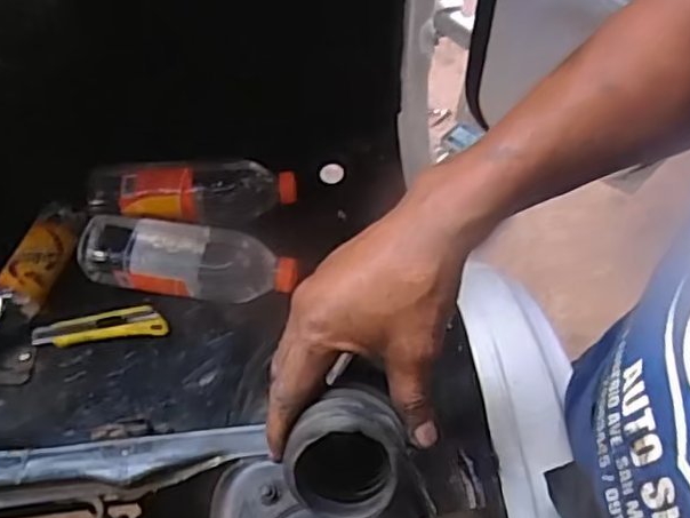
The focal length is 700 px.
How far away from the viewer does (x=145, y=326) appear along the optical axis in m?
0.803

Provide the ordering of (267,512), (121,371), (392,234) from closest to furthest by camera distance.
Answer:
(392,234) → (267,512) → (121,371)

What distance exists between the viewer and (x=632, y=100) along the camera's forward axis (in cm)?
38.1

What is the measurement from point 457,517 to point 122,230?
21.90 inches

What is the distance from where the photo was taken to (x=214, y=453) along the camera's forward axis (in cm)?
53.2

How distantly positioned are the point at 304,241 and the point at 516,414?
0.388 m

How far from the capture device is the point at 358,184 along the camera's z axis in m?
0.922

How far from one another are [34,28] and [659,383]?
28.78 inches

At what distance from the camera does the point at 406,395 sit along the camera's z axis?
39.5cm

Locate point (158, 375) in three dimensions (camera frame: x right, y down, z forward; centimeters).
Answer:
(-20.9, 13.0, 78.5)

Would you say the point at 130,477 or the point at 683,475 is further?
the point at 130,477

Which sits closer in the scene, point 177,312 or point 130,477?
point 130,477

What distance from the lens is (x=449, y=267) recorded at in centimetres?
38.0

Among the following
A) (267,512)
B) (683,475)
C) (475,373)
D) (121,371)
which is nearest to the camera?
(683,475)

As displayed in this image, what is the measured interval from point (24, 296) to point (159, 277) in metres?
0.156

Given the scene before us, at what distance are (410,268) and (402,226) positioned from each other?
25mm

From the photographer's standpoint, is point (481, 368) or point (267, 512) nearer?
point (267, 512)

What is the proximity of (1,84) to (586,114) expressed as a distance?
2.255 ft

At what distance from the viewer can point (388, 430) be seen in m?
0.376

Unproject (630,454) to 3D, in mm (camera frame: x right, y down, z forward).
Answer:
(135, 92, 326)

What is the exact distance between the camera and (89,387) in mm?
783

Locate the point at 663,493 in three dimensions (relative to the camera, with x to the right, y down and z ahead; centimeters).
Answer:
(14.0, 10.3, 30.4)

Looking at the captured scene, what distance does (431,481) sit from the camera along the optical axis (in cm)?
51.6
